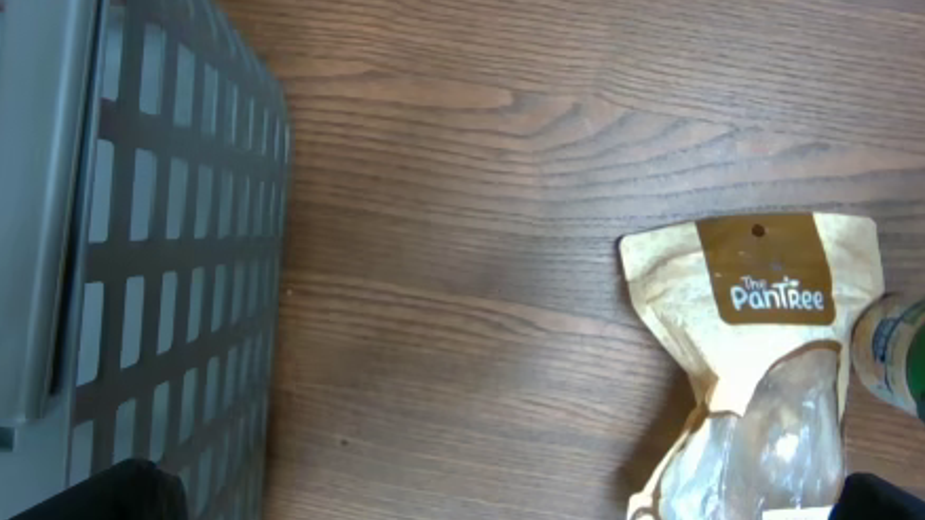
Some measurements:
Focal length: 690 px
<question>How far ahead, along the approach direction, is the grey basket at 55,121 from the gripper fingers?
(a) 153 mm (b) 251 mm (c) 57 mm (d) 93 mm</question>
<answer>c</answer>
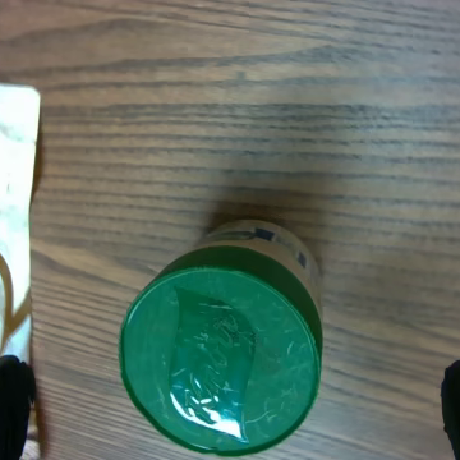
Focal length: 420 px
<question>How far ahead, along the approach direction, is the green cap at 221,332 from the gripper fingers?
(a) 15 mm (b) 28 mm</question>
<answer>b</answer>
